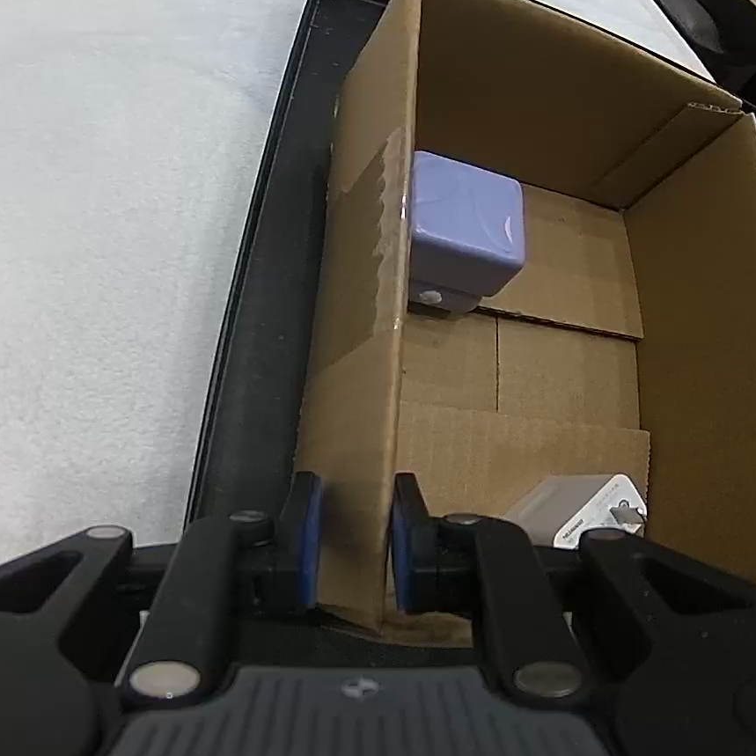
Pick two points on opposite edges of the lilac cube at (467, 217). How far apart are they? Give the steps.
Actual span ~ 5.2 cm
Edges: (466, 311), (468, 165)
Span in the image = sqrt((468 - 466)**2 + (311 - 165)**2) = 146 px
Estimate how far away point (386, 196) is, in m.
0.162
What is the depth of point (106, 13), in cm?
26.6
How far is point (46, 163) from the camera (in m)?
0.233
